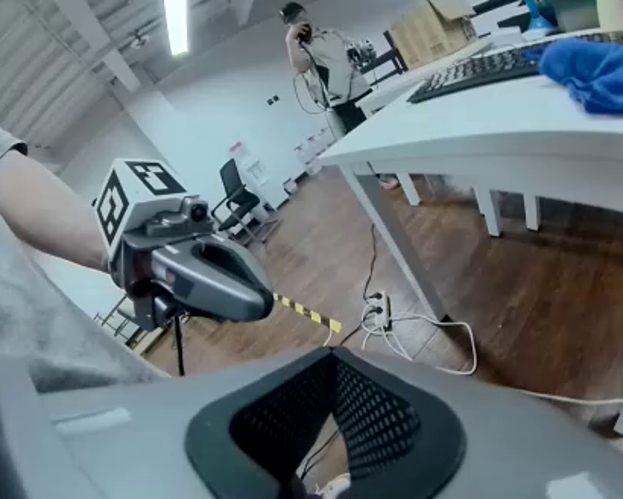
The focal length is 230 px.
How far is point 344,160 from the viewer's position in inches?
16.27

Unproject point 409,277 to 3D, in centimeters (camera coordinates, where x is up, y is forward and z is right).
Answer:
(-9.2, 68.7, 31.0)

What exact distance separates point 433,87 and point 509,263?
2.593 feet

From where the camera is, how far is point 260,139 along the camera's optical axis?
3.233 metres

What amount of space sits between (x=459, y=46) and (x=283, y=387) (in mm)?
1472

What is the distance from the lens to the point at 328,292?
133.4 centimetres

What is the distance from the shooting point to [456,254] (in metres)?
0.942

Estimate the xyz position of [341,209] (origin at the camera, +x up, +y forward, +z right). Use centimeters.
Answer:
(37.2, 207.2, 27.1)

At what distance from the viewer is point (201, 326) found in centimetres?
205.6

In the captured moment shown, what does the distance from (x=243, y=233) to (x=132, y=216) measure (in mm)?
3282

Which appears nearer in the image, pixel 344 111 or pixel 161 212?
pixel 161 212

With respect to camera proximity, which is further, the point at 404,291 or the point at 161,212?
the point at 404,291

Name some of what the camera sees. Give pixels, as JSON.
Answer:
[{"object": "cloth", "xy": [611, 75]}]

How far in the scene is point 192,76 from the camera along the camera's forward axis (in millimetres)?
2706

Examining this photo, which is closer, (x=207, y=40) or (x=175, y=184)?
(x=175, y=184)

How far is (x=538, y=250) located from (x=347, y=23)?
4.483m

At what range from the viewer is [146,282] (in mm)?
178

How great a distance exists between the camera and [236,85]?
2.967 metres
